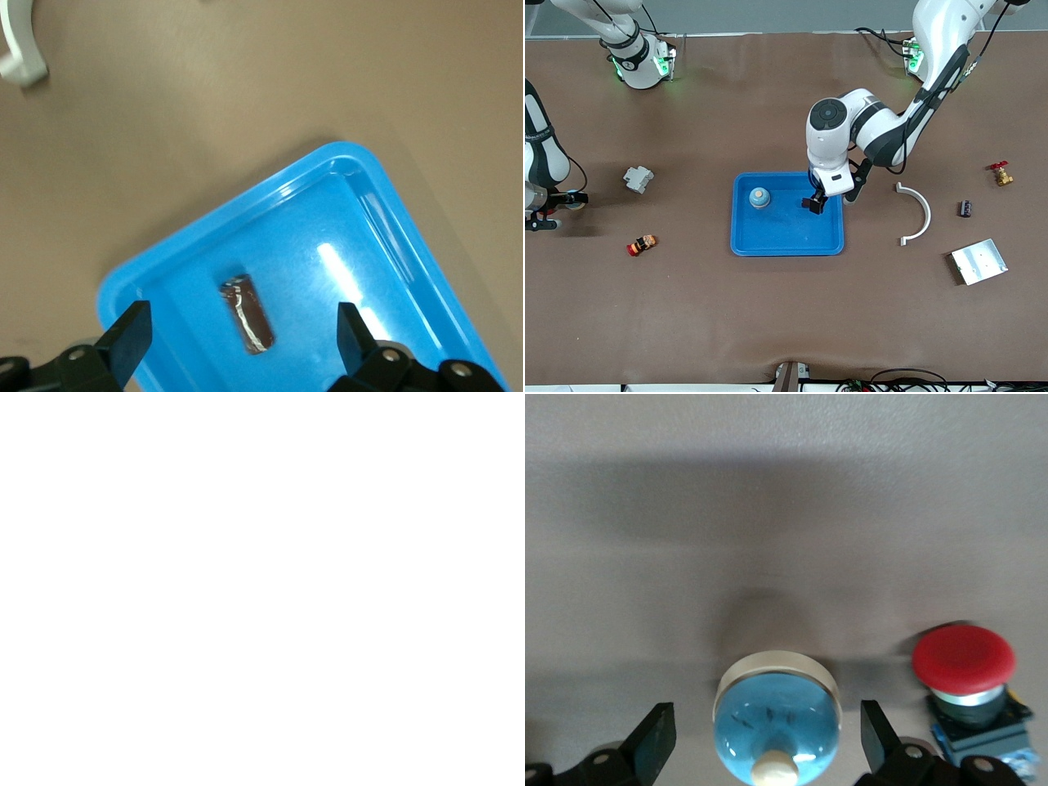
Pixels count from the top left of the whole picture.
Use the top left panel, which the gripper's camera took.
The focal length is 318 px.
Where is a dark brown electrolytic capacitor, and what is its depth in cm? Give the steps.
Pixel: (246, 315)
Endpoints: (232, 278), (265, 350)
Span in pixels = sqrt((265 - 232)**2 + (350 - 278)**2) = 79 px
Real span ~ 6.7 cm
Depth = focal length * real span / span in pixels = 318 * 6.7 / 79 = 27.0 cm
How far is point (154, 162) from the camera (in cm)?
28.3
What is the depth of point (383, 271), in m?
0.293
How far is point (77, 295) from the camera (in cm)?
28.2
